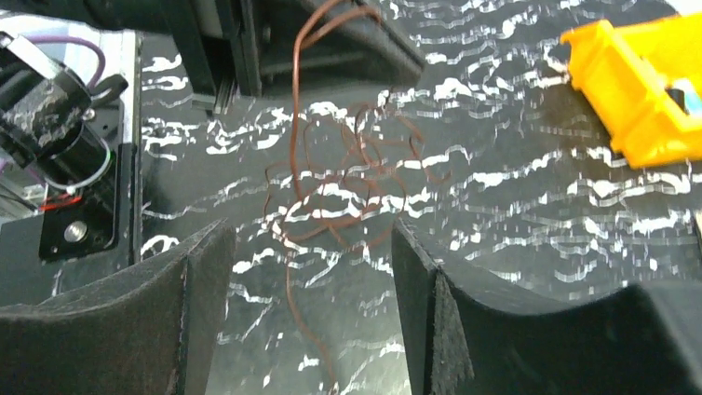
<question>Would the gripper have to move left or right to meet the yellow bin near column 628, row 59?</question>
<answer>From the hand's current position, the yellow bin near column 628, row 59 is to the right.</answer>
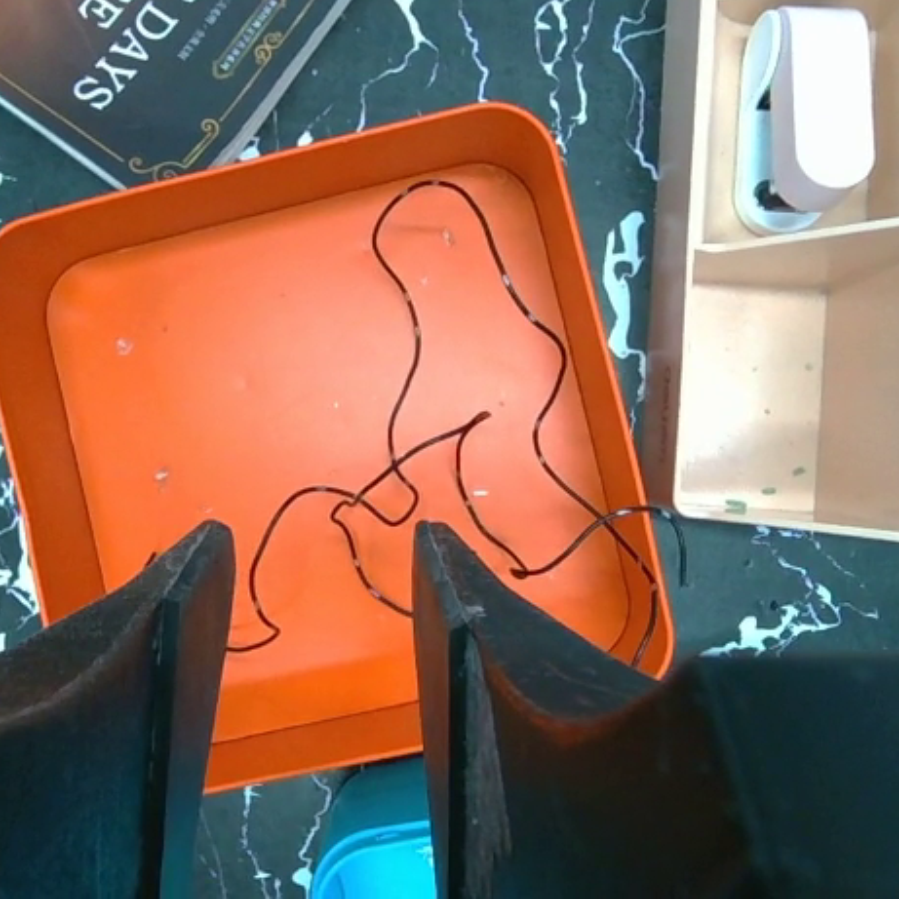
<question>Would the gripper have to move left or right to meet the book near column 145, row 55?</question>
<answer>From the hand's current position, the book near column 145, row 55 is to the left.</answer>
